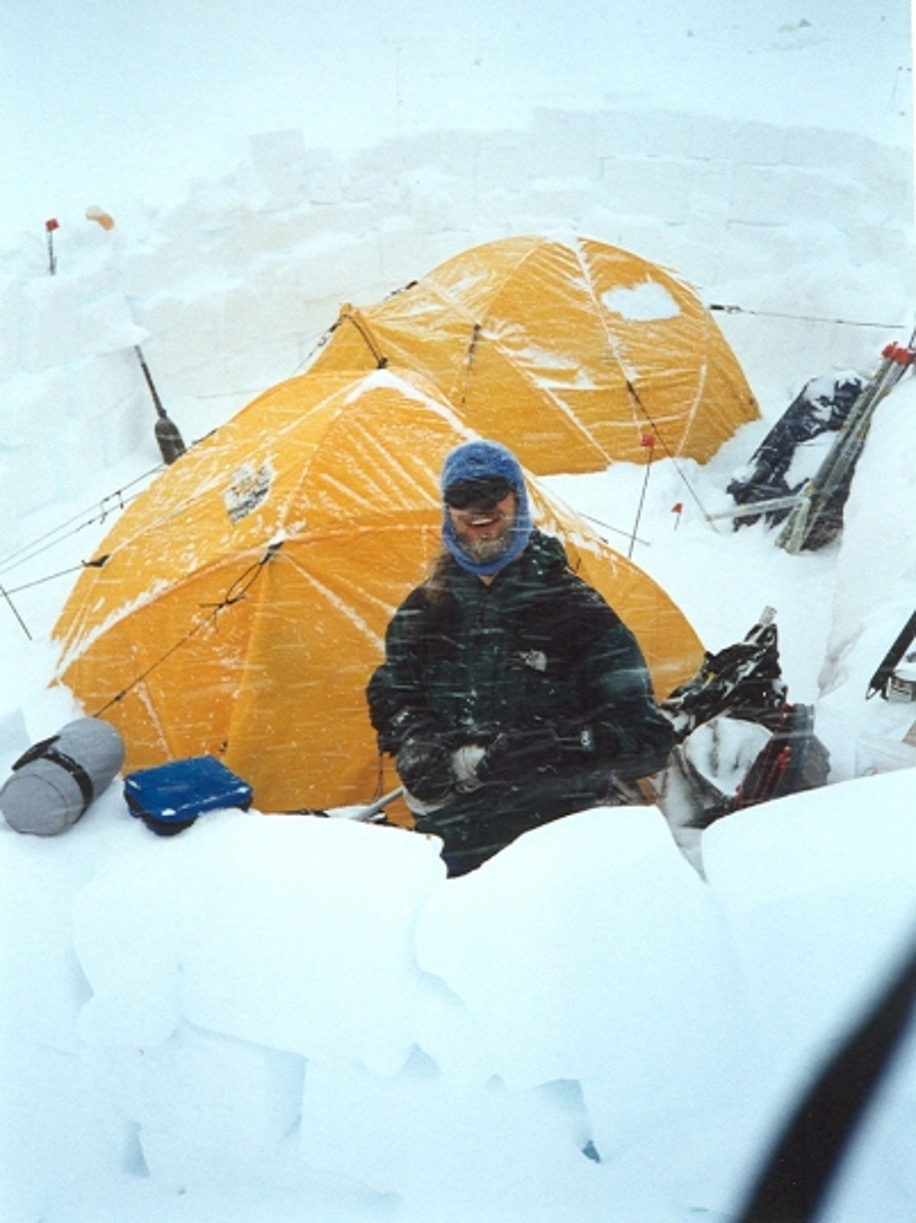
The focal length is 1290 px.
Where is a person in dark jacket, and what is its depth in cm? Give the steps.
Pixel: (509, 675)
Edge pixels: (481, 442), (527, 830)
Apparent size = sqrt((527 - 481)**2 + (830 - 442)**2) = 391 px
True size ~ 92.0 cm
Depth = focal length * true size / apparent size = 1290 * 92.0 / 391 = 303.5 cm
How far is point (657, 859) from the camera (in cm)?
223.8
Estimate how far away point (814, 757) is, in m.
3.228
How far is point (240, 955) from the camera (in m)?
2.278
